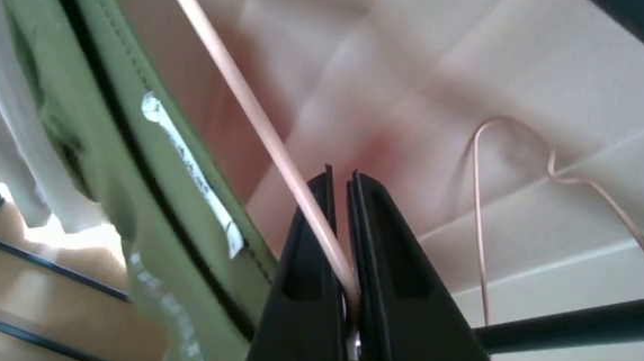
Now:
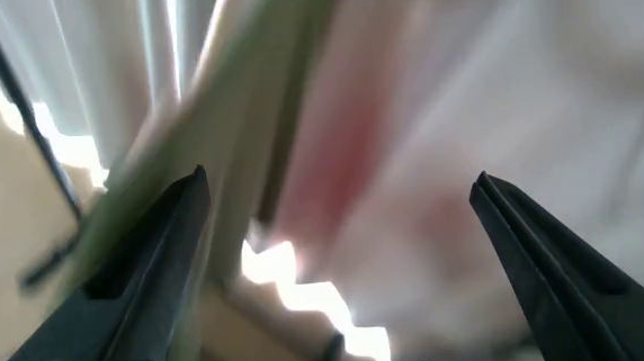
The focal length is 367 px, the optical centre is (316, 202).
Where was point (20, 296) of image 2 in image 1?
out of view
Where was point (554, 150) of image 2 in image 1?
[400, 164]
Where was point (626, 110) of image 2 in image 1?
[450, 134]
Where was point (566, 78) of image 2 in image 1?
[398, 108]
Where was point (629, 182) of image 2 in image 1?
[463, 186]
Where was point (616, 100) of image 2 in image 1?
[441, 127]
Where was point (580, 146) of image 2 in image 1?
[420, 161]
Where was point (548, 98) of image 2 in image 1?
[386, 123]
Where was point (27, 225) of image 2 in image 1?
out of view
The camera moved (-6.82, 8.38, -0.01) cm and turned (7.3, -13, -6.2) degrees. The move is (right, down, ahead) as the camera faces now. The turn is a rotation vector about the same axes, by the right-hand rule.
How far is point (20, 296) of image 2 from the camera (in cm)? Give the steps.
Match in image 1: out of view, so can't triangulate
Depth ≈ 84.2 cm
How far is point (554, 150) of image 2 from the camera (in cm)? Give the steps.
Match in image 1: (400, 164)
Lens distortion: small
With the camera's turn undone = (400, 164) rotated by (-7.3, 13, 6.2) degrees = (495, 225)
Parallax in y = 225 - 150 = 75 px
Pixels from centre = 225 - 202 = 23 px
Depth = (focal length · move down - pixels from centre · move ahead) / parallax = (367 · 8.38 - 23 · (-0.01)) / 75 = (3075.46 - (-0.23)) / 75 = 3075.69 / 75 = 41.0 cm
